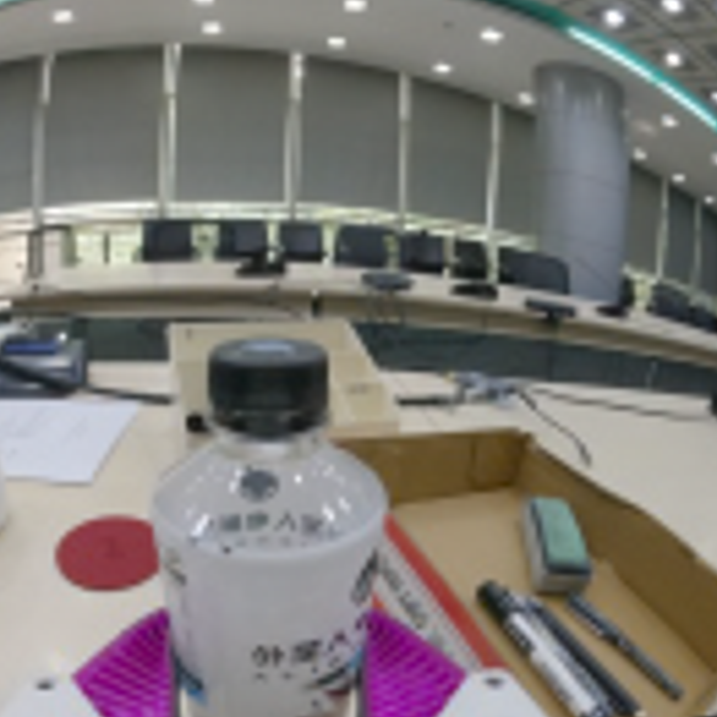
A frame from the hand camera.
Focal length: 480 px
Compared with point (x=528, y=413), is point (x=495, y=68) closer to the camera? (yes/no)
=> No
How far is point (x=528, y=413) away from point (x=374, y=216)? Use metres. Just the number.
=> 5.03
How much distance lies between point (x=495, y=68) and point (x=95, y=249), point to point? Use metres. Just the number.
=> 4.67
